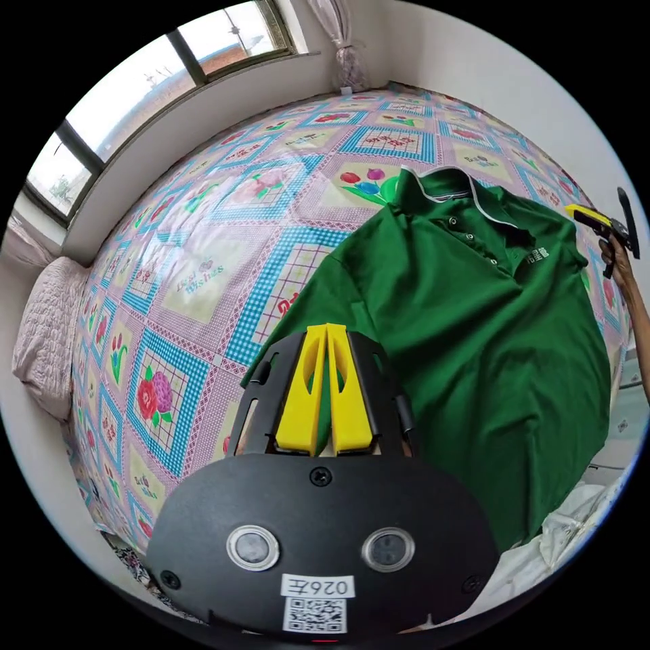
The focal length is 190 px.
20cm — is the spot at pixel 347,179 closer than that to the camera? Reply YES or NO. NO.
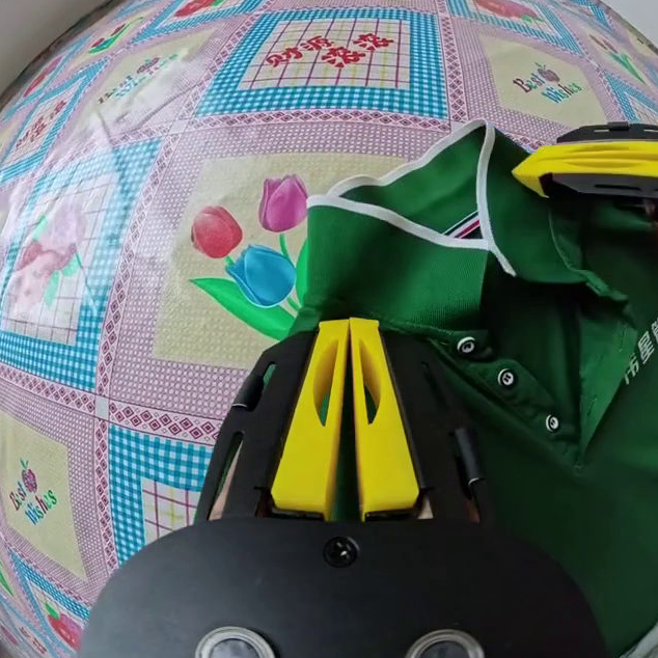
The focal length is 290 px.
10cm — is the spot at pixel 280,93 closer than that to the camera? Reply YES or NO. NO.
